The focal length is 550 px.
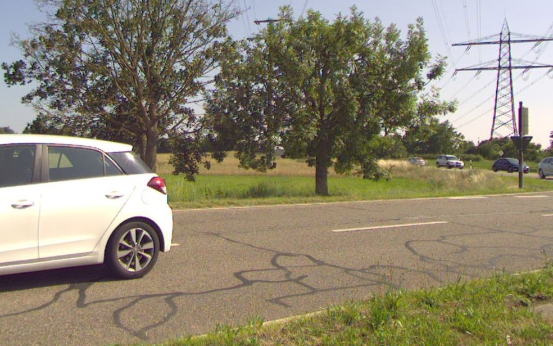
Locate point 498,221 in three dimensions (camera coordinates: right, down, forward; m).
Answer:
(4.07, 0.84, 11.24)

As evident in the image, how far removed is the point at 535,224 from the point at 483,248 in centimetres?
321

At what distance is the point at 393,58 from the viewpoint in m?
18.9

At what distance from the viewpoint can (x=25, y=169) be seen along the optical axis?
519 cm

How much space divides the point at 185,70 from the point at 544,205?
371 inches

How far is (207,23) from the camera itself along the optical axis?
534 inches

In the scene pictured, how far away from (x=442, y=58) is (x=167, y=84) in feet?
26.9

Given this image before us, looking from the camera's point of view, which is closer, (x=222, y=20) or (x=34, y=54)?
(x=34, y=54)

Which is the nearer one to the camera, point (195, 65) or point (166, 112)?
point (195, 65)

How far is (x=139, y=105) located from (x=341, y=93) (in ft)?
20.0

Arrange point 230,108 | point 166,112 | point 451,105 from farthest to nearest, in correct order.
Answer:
point 451,105 → point 230,108 → point 166,112

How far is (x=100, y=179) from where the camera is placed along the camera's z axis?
555 centimetres

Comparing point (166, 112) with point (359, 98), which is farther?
point (359, 98)

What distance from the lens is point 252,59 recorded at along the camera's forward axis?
780 inches

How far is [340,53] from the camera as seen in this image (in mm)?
16126

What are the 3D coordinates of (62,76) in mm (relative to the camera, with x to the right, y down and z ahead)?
(-5975, -2585, 14668)

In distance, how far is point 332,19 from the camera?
53.1 feet

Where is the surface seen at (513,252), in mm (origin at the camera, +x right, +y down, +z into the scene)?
(3124, 1004, 8130)

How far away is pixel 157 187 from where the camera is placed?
19.5ft

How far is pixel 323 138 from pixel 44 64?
960cm

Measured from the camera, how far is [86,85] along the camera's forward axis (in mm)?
15309

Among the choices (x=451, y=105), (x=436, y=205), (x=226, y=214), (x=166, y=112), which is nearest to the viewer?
(x=226, y=214)

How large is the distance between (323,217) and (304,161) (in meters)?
6.06
